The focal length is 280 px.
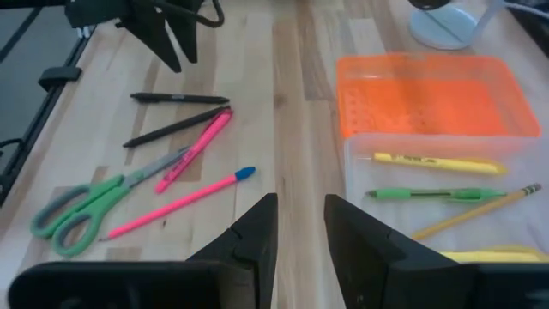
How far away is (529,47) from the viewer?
1.358ft

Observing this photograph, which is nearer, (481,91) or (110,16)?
(110,16)

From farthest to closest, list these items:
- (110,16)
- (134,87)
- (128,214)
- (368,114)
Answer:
(134,87)
(368,114)
(128,214)
(110,16)

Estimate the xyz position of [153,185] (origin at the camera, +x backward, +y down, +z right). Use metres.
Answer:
(-0.326, 0.034, -0.142)

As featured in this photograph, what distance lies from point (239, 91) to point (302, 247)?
0.23 m

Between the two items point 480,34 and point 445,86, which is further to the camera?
point 480,34

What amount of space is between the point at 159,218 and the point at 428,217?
285mm

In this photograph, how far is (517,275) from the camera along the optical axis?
3.6 centimetres

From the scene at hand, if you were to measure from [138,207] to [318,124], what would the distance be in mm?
237

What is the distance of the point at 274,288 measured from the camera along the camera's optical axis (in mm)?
262

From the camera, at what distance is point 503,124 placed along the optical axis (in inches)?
13.33

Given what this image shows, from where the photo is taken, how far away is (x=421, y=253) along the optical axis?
0.203 ft

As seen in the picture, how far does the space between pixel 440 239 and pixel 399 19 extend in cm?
37.2

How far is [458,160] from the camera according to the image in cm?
30.9

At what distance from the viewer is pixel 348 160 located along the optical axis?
0.994ft

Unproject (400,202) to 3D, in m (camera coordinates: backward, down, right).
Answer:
(-0.296, 0.049, 0.132)

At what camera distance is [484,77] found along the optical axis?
0.37 m

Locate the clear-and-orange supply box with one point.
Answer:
(426, 102)
